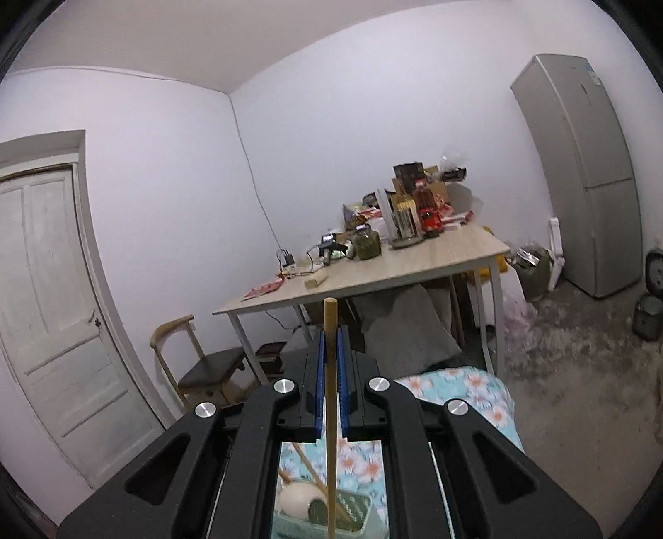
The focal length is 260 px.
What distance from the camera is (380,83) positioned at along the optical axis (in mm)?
1679

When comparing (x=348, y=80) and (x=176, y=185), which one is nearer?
(x=176, y=185)

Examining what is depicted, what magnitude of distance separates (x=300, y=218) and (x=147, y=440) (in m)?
2.208

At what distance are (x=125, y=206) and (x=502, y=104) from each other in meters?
2.817

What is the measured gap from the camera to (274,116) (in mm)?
2102

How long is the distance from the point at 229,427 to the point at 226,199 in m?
2.219

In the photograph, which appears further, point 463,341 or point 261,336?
point 261,336

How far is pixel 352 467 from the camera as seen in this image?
37.1 centimetres

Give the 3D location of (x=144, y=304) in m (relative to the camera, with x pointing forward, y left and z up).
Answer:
(1.187, 1.060, -0.174)

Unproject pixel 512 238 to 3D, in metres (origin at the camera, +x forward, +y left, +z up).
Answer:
(1.634, -1.466, 0.284)

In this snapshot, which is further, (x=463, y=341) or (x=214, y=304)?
(x=214, y=304)

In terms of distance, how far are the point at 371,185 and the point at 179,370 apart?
1.922 metres

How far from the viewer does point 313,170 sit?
211.3 centimetres

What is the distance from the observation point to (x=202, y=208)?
5.725ft

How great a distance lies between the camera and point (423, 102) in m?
1.602

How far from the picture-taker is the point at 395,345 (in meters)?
1.254

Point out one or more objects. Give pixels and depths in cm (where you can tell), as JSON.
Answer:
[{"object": "long wooden desk", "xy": [373, 278], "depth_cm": 79.5}, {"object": "holder", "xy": [358, 536]}, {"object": "wooden chopstick", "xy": [330, 398]}]

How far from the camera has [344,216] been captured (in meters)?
1.755
